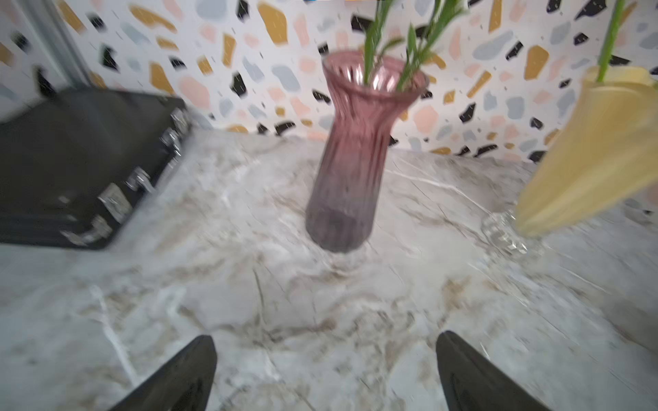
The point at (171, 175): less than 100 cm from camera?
yes

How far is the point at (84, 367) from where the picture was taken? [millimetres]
223 mm

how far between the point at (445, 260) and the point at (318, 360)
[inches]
9.0 in

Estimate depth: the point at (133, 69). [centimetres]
45.1 cm

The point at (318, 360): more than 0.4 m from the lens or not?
no

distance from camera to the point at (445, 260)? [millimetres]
350 mm

